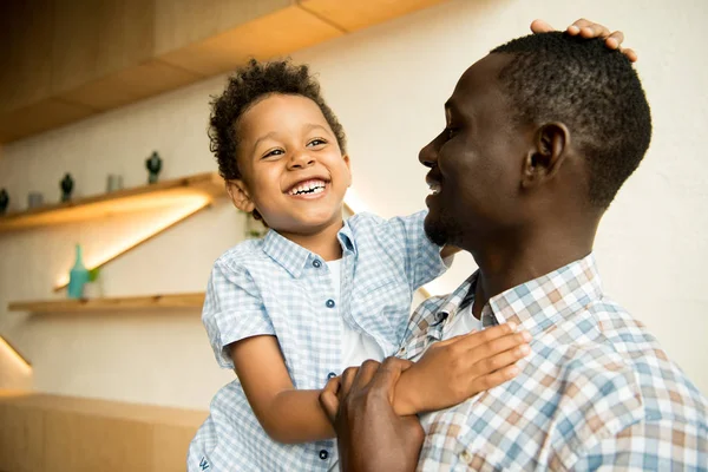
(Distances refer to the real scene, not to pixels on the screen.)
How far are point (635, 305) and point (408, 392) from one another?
154 cm

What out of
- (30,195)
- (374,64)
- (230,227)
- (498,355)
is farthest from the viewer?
(30,195)

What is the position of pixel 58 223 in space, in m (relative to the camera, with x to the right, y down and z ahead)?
(-2.21, -0.09, 4.59)

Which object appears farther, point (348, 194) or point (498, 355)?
point (348, 194)

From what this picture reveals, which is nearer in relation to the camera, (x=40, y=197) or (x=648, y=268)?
(x=648, y=268)

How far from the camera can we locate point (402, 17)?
278 centimetres

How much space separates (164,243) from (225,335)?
276 cm

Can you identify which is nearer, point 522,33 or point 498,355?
point 498,355

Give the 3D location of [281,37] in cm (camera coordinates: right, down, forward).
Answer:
(-35, -96, 297)

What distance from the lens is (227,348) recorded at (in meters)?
1.28

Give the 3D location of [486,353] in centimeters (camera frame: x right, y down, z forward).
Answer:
(18, 16, 83)

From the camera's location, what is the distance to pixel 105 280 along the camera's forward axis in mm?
4137

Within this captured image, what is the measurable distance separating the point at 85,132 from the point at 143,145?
2.40ft

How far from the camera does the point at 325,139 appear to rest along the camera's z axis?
1.43 metres

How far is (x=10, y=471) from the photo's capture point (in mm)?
4195

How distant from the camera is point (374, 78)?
2.88 metres

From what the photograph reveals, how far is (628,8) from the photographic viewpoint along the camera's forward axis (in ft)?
7.14

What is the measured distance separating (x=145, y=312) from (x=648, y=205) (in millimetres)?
2997

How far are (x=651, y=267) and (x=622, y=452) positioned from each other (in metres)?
1.58

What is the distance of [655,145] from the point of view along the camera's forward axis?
6.84 ft

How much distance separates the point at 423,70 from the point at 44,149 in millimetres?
3361

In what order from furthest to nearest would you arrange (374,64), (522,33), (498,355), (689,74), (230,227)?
1. (230,227)
2. (374,64)
3. (522,33)
4. (689,74)
5. (498,355)

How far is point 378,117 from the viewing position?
2857 millimetres
